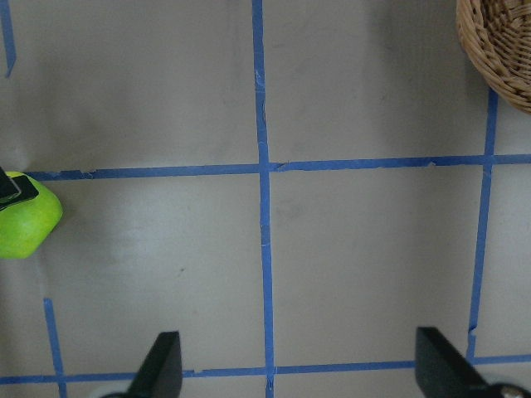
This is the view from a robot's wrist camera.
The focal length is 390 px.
* **the green apple lateral side vs the fingertips:** Left
* **axial distance tip to the green apple:** 0.193 metres
* **wrist image vertical delta from the tool axis to the green apple:** Up: 0.016 metres
